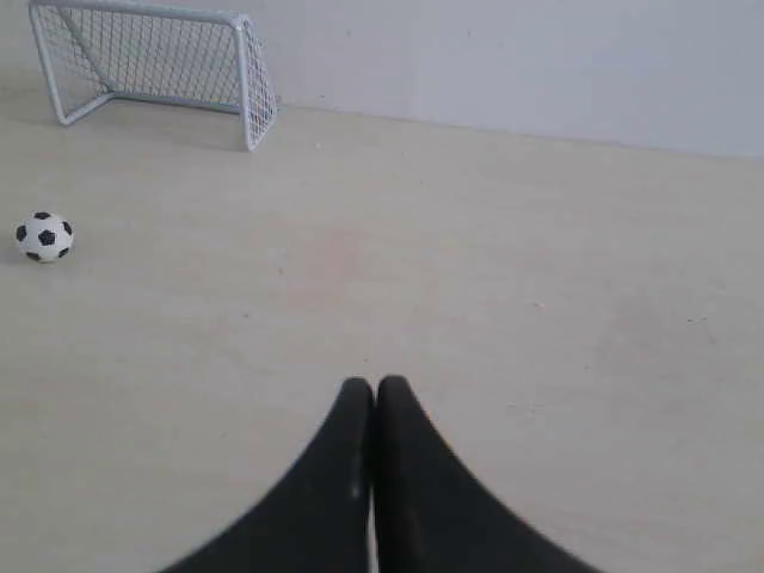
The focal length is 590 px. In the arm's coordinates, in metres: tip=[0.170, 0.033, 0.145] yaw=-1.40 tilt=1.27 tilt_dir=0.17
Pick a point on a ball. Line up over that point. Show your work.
Ball: at (44, 236)
Spot straight below the gripper: below the image
Gap right in the image: about -0.222 m
Gap up in the image: about 0.255 m
Image right, in the arm's axes = (cos(yaw), sin(yaw)) = (cos(-1.40), sin(-1.40)) = (0.170, -0.985)
Image up, in the arm's axes = (-sin(yaw), cos(yaw)) = (0.985, 0.170)
Move = gap right * image right + gap up * image up = -0.222 * (0.170, -0.985) + 0.255 * (0.985, 0.170) = (0.213, 0.262) m
New position = tip + move = (0.170, 0.033) + (0.213, 0.262) = (0.383, 0.295) m
Distance to move = sqrt(0.213^2 + 0.262^2) = 0.338 m
Lined up before moving (within 0.02 m)? 0.338 >= 0.02, so no
